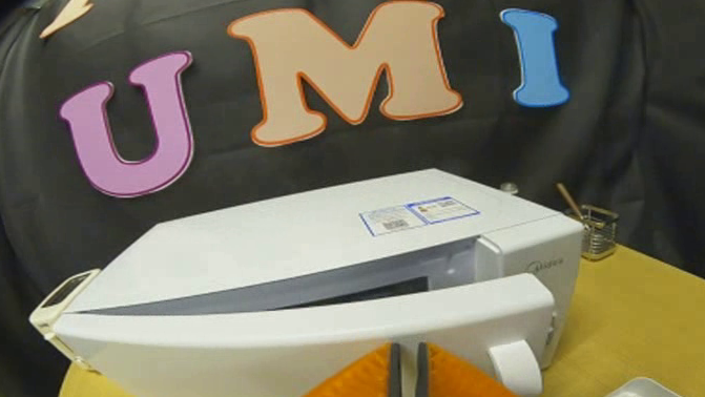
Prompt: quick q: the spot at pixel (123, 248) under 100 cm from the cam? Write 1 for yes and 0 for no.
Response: 1

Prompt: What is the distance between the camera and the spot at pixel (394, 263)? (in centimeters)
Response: 21.4 cm

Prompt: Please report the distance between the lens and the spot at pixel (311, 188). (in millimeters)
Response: 575 mm

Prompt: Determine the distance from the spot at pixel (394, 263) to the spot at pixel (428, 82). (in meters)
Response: 0.456 m

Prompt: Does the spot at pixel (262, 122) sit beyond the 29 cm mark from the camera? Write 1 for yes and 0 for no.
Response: 1

